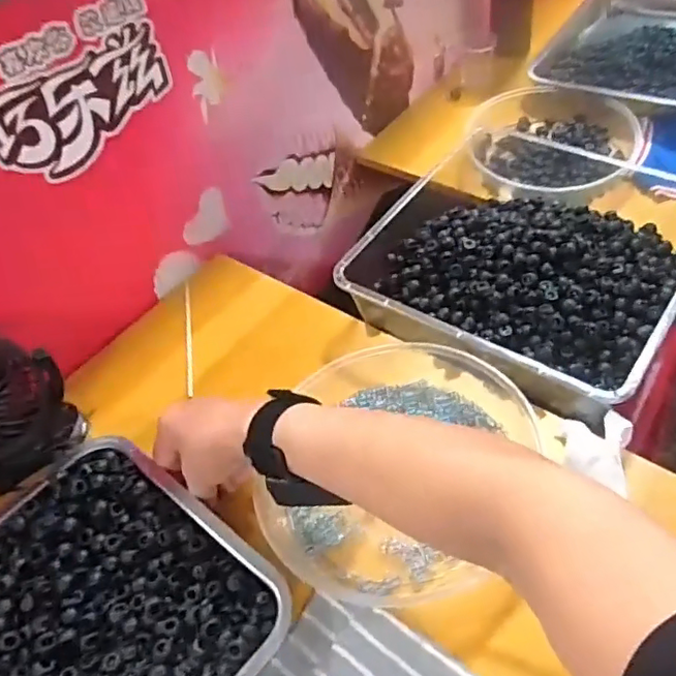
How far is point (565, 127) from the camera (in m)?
0.792
